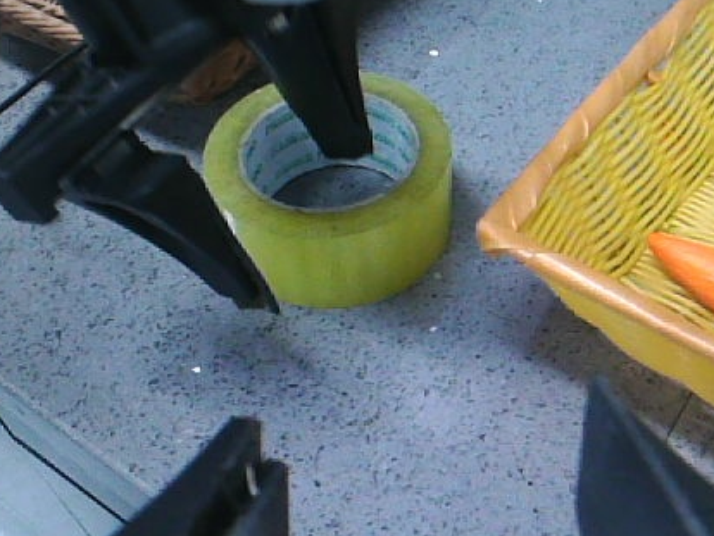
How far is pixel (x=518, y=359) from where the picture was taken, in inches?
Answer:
The distance from the camera to pixel (x=518, y=359) is 14.1 in.
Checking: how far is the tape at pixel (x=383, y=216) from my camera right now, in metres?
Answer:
The range from the camera to the tape at pixel (x=383, y=216) is 0.352 m.
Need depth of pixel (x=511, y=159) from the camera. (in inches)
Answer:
The depth of pixel (x=511, y=159) is 17.2 in.
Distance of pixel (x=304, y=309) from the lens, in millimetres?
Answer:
Pixel (x=304, y=309) has a depth from the camera of 384 mm.
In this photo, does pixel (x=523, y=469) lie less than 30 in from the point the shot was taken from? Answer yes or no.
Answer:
yes
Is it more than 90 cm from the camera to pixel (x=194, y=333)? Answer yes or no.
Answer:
no
